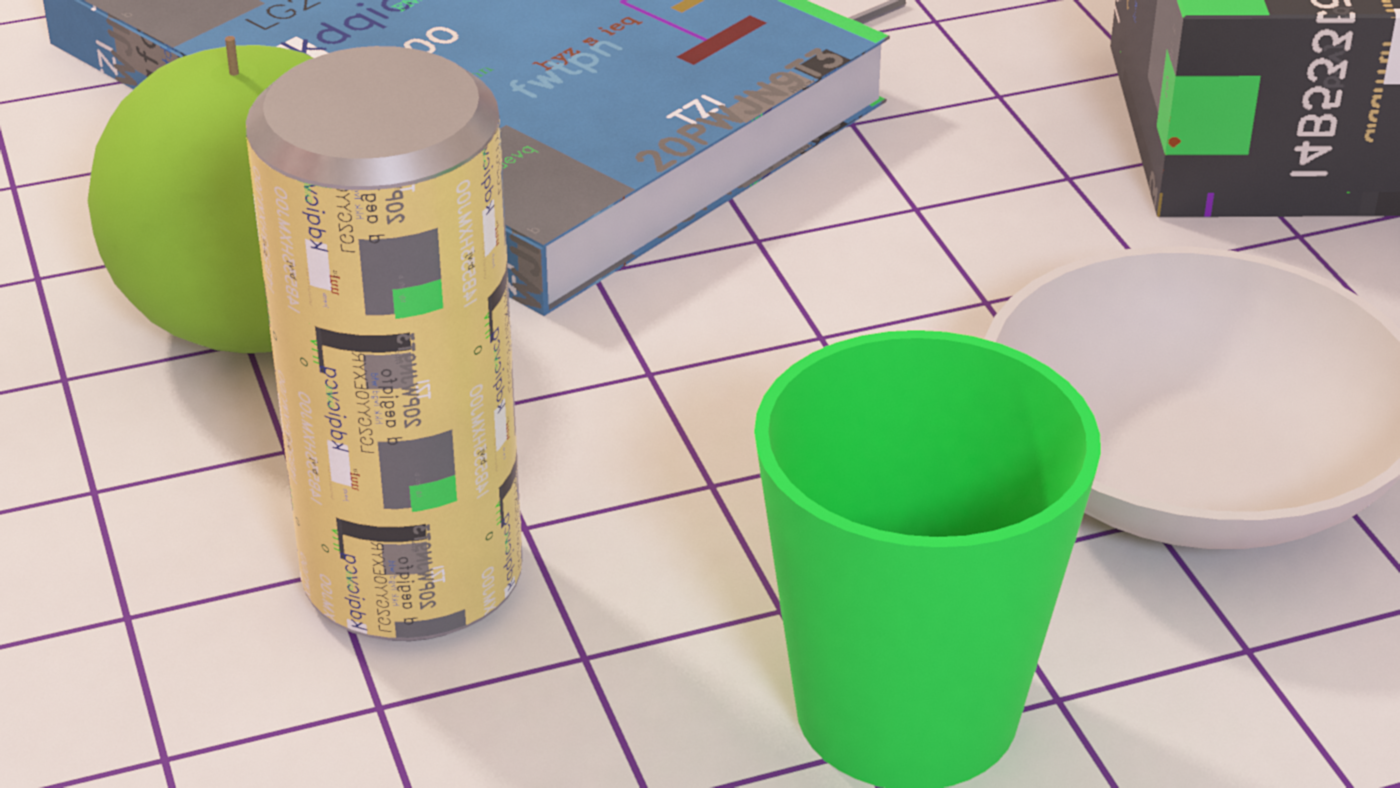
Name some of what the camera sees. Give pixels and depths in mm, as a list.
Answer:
- bowl (1219, 391): 678 mm
- cup (908, 610): 528 mm

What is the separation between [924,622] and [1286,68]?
0.260 metres

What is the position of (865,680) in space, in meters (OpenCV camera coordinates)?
(0.035, 0.060, 0.548)

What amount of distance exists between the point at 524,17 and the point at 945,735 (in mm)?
320

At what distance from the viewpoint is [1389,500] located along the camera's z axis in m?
0.650

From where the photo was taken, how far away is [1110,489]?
0.606m

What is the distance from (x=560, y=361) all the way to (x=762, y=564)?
0.318 feet

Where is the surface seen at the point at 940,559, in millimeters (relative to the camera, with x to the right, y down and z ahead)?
(48, 33, 516)

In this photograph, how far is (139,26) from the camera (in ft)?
2.587

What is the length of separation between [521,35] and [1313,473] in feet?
0.913

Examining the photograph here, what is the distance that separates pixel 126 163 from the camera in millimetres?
655

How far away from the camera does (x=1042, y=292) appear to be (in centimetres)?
67.1

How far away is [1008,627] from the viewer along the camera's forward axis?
53.9 cm

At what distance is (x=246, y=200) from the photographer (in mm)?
646

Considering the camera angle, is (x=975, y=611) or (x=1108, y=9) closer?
(x=975, y=611)

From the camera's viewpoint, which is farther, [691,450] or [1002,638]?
[691,450]

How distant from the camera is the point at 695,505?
2.126 feet

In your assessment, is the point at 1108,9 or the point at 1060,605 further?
the point at 1108,9
